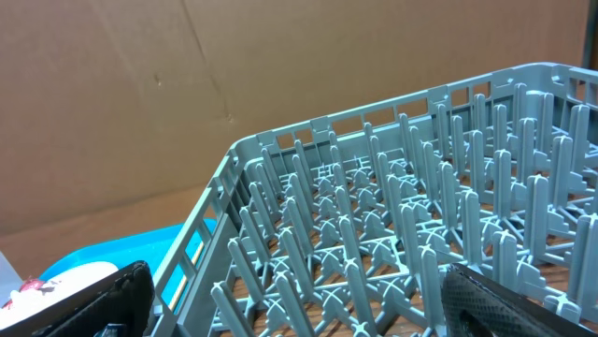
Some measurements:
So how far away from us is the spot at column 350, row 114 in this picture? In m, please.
0.485 metres.
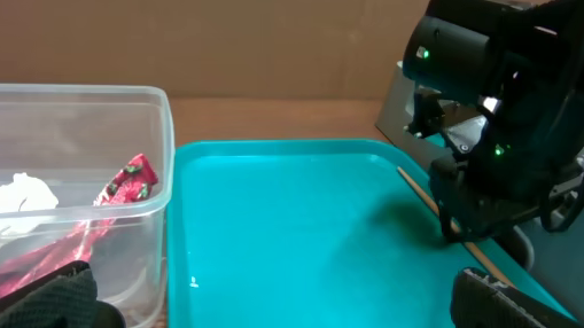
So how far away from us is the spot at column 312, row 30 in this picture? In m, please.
0.589 metres.
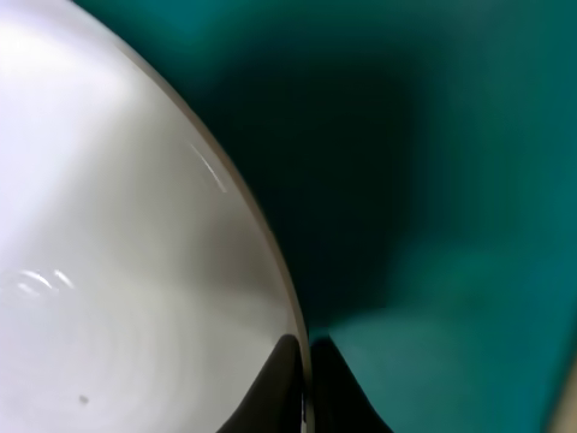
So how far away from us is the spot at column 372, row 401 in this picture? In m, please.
0.108 metres.
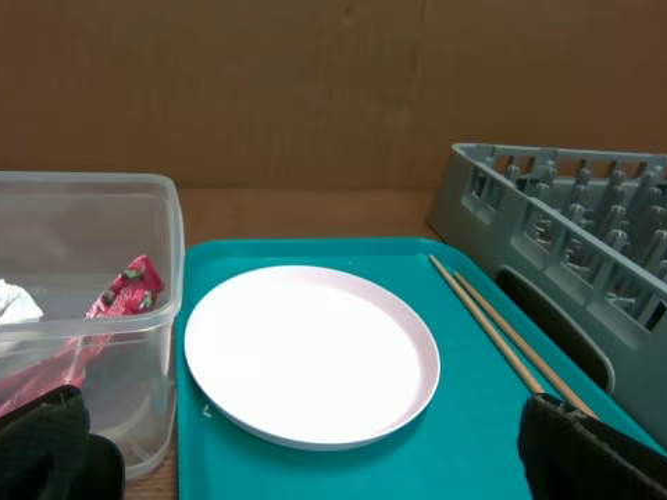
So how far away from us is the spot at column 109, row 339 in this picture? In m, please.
0.197 metres.
